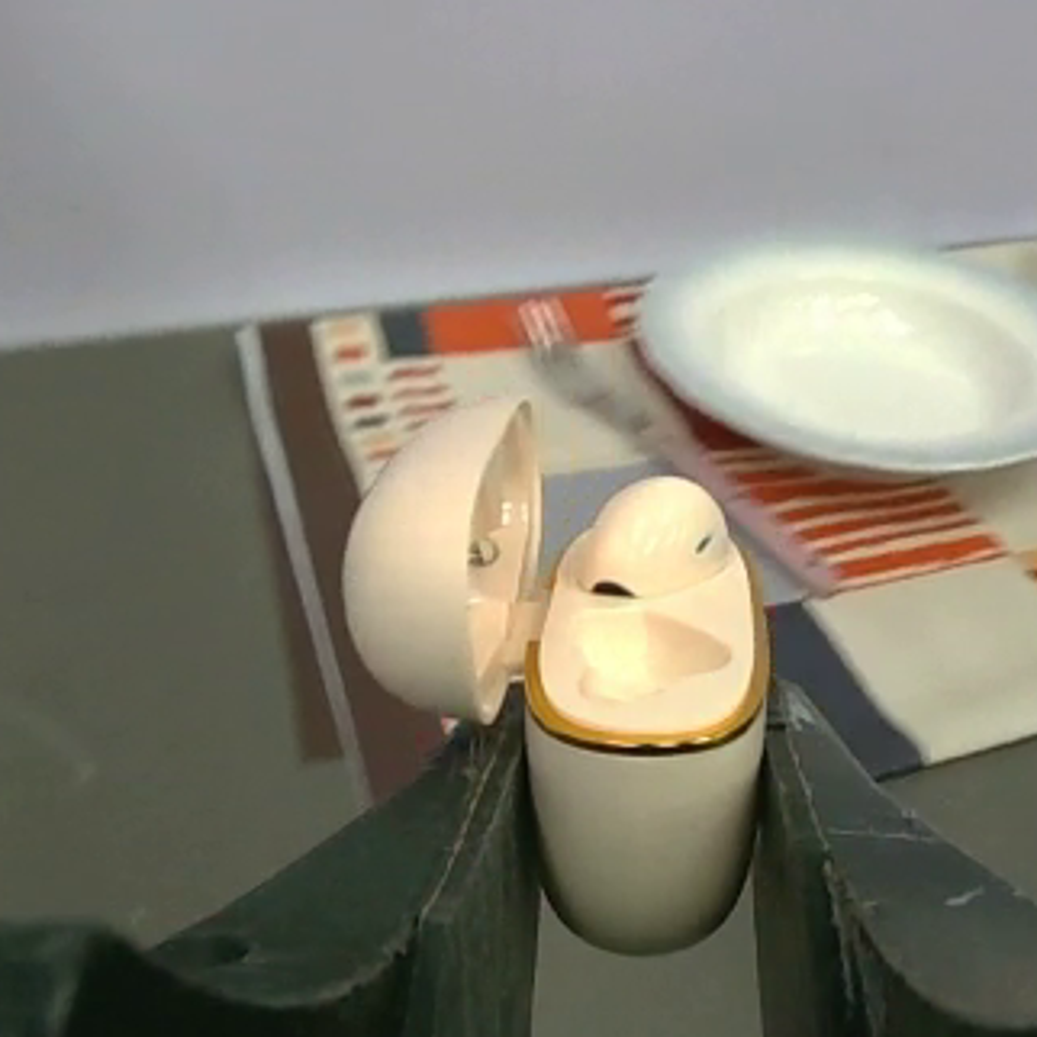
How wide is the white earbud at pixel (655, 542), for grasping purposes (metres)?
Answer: 0.016m
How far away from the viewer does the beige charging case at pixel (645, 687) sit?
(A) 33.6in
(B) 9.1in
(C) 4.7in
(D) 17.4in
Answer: C
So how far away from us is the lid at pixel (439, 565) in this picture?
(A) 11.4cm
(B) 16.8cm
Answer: A
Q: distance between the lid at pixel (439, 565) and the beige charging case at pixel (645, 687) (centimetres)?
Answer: 2.2cm
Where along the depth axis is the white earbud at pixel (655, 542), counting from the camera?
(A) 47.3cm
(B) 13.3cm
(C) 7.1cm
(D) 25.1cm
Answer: B
